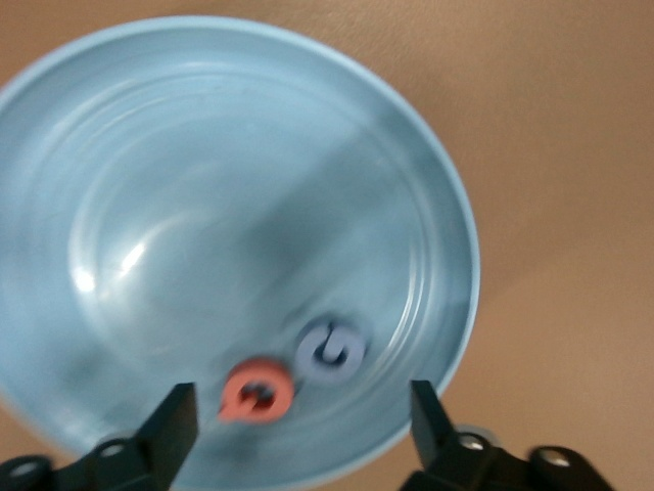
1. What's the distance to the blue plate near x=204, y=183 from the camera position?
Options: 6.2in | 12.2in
6.2in
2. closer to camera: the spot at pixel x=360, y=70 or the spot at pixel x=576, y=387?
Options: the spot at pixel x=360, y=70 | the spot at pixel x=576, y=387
the spot at pixel x=360, y=70
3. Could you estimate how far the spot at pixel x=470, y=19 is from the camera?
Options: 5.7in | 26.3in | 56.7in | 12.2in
5.7in
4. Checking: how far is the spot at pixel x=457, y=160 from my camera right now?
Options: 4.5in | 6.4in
6.4in
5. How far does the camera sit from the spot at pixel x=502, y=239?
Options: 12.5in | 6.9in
6.9in
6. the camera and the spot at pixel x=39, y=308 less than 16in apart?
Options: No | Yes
Yes
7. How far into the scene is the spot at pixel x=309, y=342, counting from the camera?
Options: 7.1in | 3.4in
7.1in
